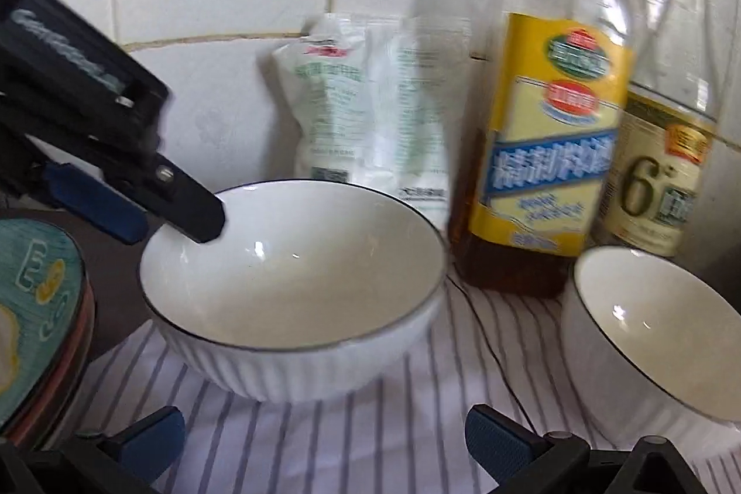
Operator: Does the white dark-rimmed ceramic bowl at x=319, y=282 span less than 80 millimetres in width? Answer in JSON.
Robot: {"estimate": false}
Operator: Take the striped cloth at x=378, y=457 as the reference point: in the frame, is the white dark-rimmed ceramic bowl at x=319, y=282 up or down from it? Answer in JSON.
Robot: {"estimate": "up"}
